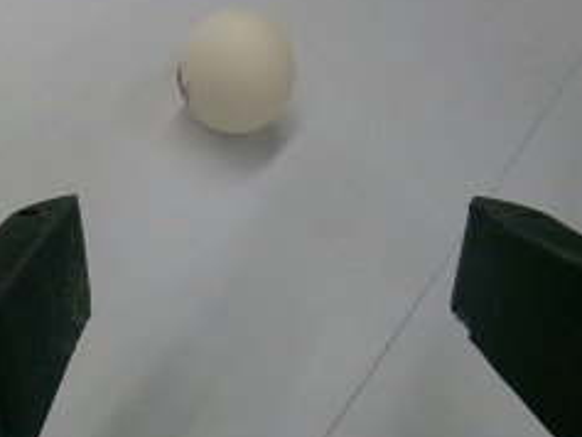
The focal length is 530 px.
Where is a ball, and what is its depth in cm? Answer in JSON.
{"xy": [234, 67], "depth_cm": 16.3}
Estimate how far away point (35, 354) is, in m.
0.086
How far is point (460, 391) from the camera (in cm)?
16.0
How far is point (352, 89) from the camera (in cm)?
21.4
